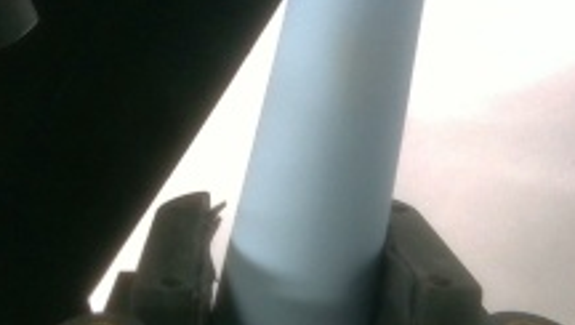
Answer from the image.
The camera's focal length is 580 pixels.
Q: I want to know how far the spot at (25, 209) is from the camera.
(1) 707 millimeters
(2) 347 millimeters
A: 1
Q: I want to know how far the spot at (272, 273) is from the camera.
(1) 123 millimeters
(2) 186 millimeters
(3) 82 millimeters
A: 3
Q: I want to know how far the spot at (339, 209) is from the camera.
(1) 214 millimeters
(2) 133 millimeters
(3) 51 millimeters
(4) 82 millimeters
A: 4
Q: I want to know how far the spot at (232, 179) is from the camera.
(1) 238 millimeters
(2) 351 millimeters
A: 2
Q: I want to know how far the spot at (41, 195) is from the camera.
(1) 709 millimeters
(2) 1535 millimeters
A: 1
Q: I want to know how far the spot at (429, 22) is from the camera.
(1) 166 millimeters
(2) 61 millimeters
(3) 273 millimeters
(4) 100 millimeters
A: 3
